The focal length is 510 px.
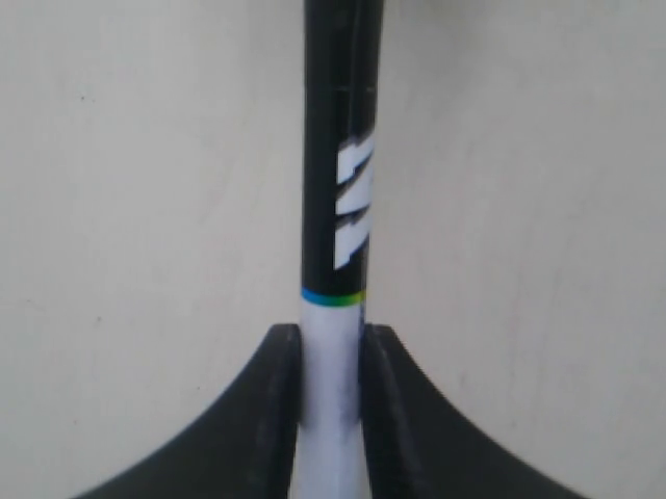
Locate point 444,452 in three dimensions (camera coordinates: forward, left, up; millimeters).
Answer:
(69, -15, -30)

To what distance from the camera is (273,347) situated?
0.102 metres

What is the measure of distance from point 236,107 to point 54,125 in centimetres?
7.2

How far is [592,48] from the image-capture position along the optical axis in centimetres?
11.3

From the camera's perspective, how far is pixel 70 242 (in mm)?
187

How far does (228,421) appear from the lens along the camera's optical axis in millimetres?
76

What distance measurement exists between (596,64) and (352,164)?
62mm

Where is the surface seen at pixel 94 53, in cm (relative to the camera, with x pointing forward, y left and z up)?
(16.3, 7.5, 5.5)

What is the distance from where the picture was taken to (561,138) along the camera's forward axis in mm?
119

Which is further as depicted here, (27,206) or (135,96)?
(27,206)

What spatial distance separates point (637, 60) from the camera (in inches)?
4.35

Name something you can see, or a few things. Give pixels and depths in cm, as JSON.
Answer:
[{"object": "marker", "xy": [336, 207], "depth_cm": 9.7}]

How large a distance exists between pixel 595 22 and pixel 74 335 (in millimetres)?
197

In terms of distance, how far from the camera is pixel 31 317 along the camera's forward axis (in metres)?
0.205

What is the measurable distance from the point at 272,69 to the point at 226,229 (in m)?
0.050

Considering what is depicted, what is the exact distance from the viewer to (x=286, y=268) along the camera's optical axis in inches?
6.08

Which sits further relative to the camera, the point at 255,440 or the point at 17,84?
the point at 17,84

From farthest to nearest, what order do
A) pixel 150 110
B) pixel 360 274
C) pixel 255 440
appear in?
pixel 150 110
pixel 360 274
pixel 255 440
